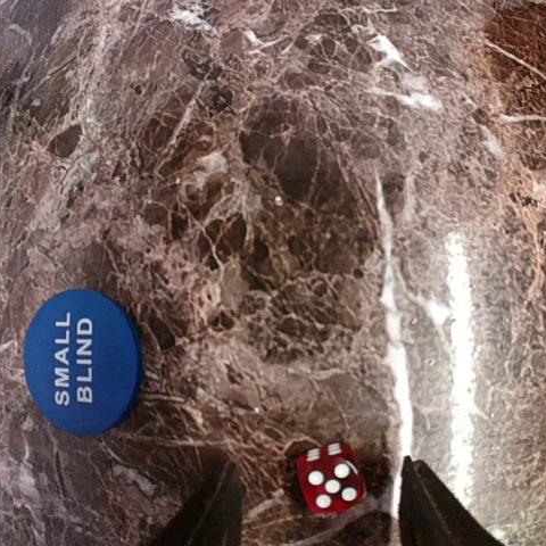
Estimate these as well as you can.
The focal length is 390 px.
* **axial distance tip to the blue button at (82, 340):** 1.2 in
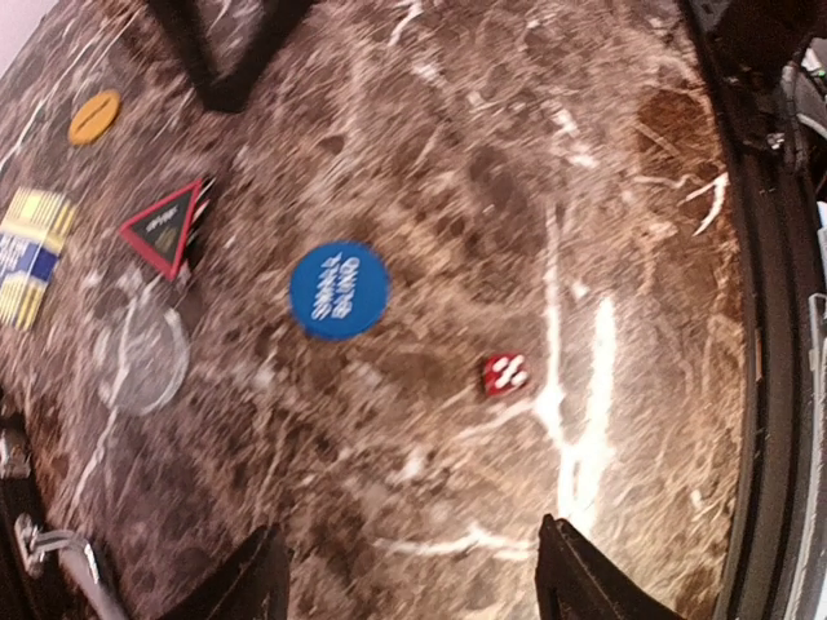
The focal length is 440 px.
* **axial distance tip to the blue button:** 5.3 in
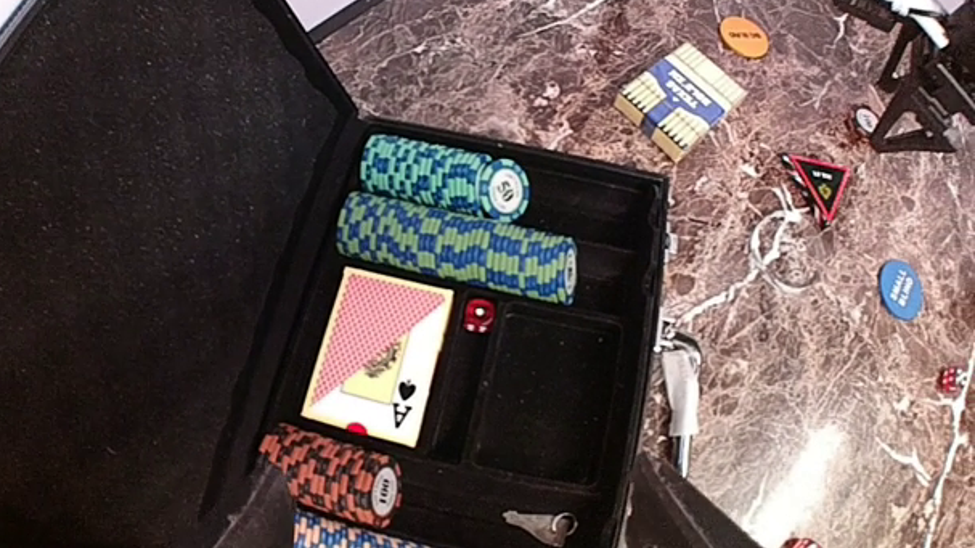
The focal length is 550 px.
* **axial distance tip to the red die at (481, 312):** 7.7 in
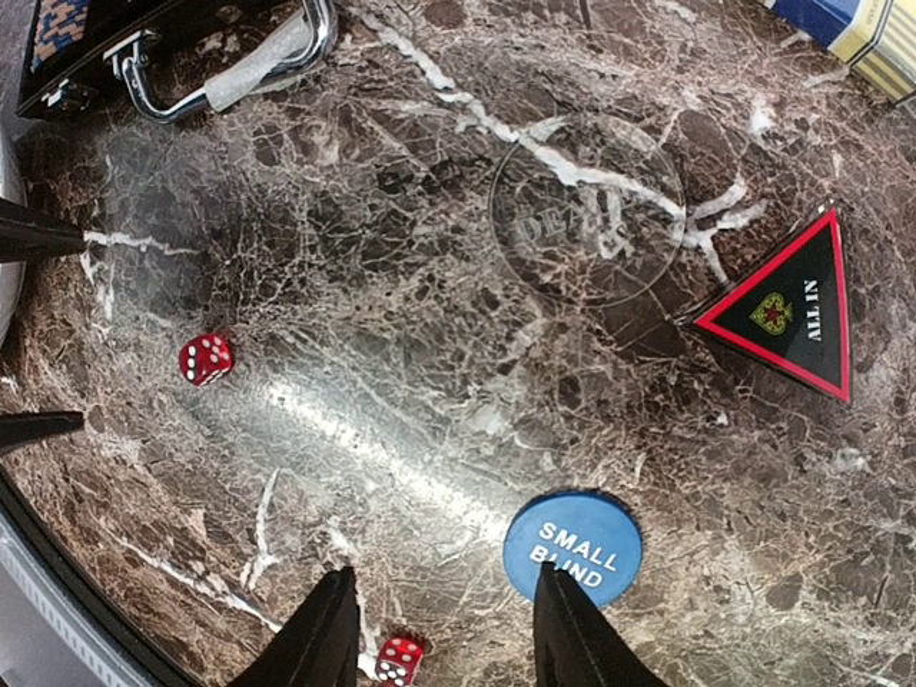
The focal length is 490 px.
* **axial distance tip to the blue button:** 1.9 in
